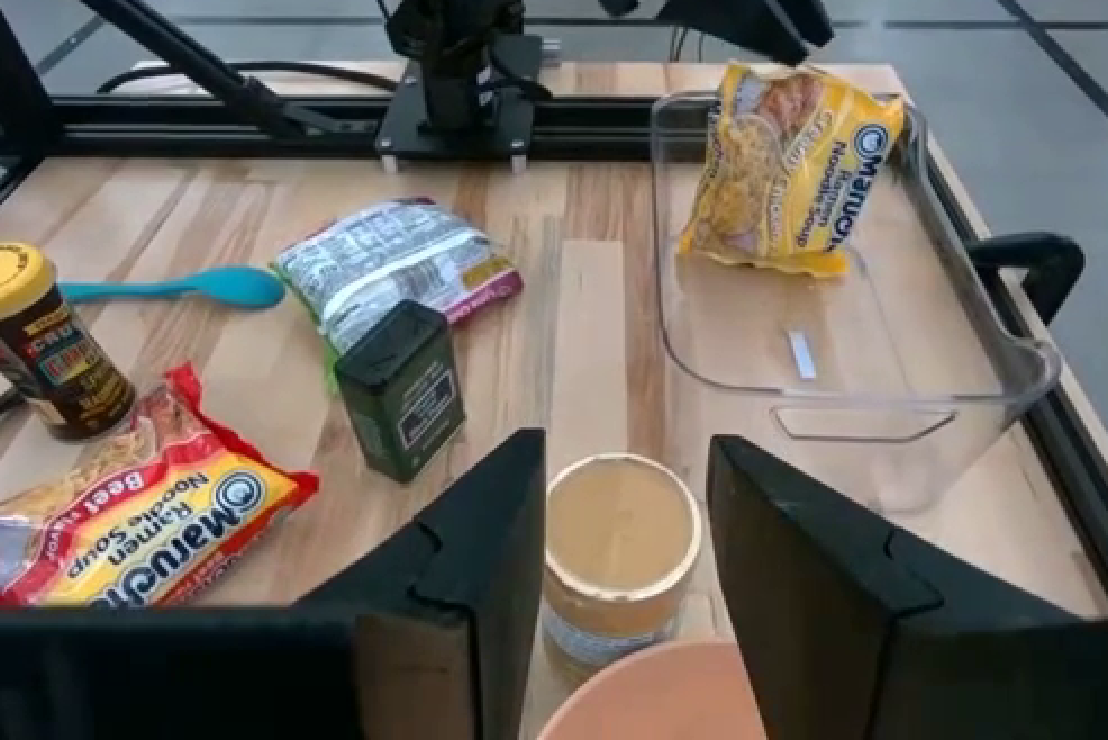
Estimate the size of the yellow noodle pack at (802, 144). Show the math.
Physical span ≈ 12.9 cm
Opposite edges: (772, 268), (820, 71)
Apparent span = √((820 − 772)² + (268 − 71)²) = 203 px
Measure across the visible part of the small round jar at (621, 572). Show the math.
Physical span ≈ 7.2 cm
Opposite edges: (617, 657), (627, 452)
Apparent span = √((627 − 617)² + (657 − 452)²) = 205 px
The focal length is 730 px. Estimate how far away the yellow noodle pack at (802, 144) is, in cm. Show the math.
Depth = focal length × physical span ÷ apparent span = 730 × 12.9 ÷ 203 = 46.4 cm
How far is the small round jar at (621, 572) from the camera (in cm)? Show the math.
Depth = focal length × physical span ÷ apparent span = 730 × 7.2 ÷ 205 = 25.6 cm
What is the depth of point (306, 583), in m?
0.355
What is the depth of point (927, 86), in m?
2.485
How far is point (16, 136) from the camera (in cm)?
60.4
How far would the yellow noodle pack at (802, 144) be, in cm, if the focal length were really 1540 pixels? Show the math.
Depth = focal length × physical span ÷ apparent span = 1540 × 12.9 ÷ 203 = 97.9 cm
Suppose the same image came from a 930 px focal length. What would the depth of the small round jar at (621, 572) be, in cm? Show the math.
Depth = focal length × physical span ÷ apparent span = 930 × 7.2 ÷ 205 = 32.7 cm
